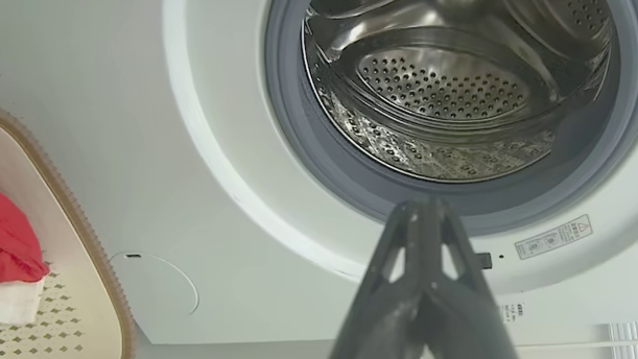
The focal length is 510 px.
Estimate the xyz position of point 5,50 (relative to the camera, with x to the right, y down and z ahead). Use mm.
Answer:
(-279, -117, 528)

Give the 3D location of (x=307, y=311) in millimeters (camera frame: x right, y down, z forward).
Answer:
(-13, 158, 629)

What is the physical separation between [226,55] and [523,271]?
373 millimetres

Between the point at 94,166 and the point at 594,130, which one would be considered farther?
the point at 94,166

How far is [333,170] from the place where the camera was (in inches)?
20.88

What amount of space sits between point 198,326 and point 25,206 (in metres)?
0.276

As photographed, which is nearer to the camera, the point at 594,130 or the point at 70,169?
the point at 594,130

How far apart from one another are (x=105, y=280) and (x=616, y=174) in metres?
0.492

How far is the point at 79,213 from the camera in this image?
50.2 cm

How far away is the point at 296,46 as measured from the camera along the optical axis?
469 mm

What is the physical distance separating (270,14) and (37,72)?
0.232m

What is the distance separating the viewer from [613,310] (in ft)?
1.682

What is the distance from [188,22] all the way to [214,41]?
2.5 cm

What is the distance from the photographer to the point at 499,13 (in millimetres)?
755

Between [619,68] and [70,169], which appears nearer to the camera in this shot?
[619,68]

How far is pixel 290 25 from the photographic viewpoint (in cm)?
45.8

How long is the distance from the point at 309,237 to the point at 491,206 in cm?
20.2

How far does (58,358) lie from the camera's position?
54.6 centimetres

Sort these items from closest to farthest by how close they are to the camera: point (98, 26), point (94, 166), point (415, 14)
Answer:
1. point (98, 26)
2. point (94, 166)
3. point (415, 14)

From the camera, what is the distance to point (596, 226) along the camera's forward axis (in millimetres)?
482

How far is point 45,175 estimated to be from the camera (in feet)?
1.589

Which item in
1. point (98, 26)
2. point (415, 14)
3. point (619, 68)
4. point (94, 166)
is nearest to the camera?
point (619, 68)

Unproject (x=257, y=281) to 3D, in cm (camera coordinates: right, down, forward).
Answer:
(-6.9, 11.8, 62.1)
